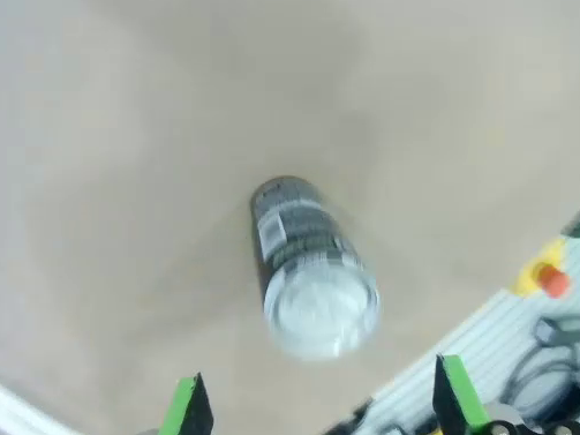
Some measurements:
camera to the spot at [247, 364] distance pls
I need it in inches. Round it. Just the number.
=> 14
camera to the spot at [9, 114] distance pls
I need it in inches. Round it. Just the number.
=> 10
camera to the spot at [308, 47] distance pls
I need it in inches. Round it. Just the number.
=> 11
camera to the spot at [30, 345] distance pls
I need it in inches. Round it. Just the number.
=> 13
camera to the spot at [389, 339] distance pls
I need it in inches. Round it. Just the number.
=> 15
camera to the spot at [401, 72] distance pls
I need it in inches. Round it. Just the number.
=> 11
